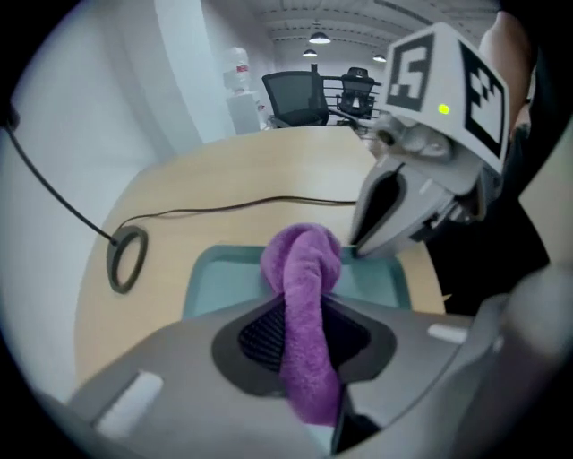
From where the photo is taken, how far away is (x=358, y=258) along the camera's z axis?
0.450 feet

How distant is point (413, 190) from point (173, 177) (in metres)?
0.466

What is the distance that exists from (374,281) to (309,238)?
86 millimetres

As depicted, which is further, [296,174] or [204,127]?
[204,127]

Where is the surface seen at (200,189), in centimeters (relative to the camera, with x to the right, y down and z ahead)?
(-18.2, -7.7, 23.8)

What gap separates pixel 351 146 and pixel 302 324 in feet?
1.193

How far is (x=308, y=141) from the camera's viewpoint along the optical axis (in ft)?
1.013

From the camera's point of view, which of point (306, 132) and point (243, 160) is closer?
point (243, 160)

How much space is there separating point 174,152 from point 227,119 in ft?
1.645

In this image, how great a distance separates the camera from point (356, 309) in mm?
72

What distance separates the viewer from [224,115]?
754mm

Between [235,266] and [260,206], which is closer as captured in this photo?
[235,266]

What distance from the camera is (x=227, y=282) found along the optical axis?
0.137 m

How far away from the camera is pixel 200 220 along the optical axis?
194mm

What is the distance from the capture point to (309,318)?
3.68 inches

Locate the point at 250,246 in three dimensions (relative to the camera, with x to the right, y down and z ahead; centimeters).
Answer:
(-4.6, 2.1, 15.1)

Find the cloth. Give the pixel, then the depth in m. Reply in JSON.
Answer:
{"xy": [304, 288], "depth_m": 0.101}

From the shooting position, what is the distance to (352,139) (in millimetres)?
307

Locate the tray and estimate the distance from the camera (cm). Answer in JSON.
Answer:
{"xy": [220, 278], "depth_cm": 14.0}
